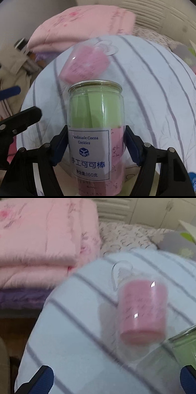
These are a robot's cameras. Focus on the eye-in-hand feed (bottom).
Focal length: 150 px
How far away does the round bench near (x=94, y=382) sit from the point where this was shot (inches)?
Around 5.8 inches.
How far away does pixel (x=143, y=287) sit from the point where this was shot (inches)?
Around 6.6 inches.
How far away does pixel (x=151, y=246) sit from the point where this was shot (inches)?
Around 44.5 inches.
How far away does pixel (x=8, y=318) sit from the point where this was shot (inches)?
Around 35.7 inches.
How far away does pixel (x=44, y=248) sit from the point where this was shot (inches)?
Around 22.6 inches.
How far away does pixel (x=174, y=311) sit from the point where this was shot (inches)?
Around 8.7 inches.
